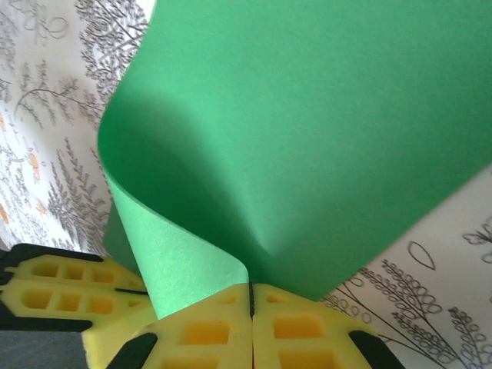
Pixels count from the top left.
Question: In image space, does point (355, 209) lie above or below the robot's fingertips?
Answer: above

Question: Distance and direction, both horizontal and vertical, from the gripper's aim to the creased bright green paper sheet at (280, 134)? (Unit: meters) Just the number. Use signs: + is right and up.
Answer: 0.007, 0.051

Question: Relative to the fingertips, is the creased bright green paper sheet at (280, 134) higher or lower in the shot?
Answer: higher

